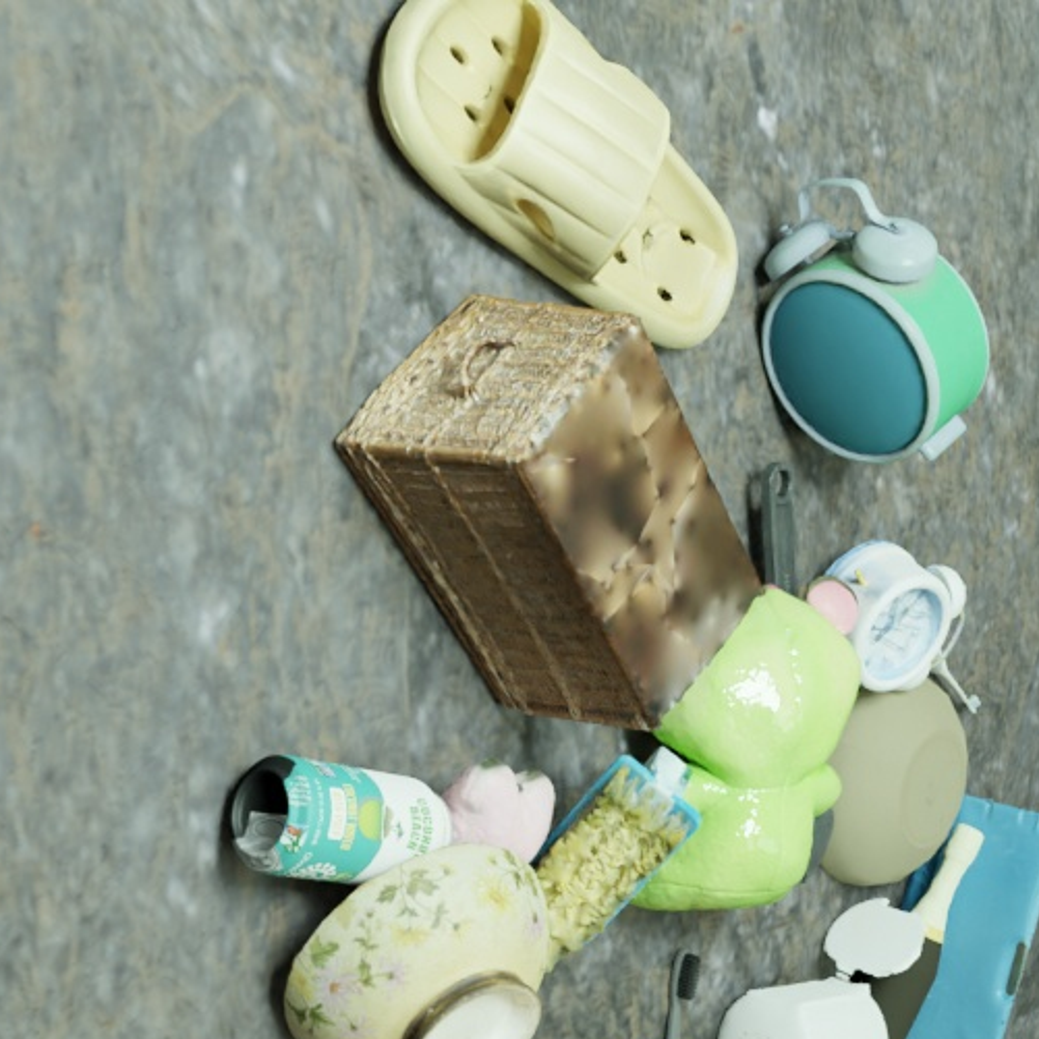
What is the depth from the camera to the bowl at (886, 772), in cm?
128.1
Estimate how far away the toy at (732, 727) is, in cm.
108.1
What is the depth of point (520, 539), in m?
0.873
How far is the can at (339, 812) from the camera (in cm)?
89.4
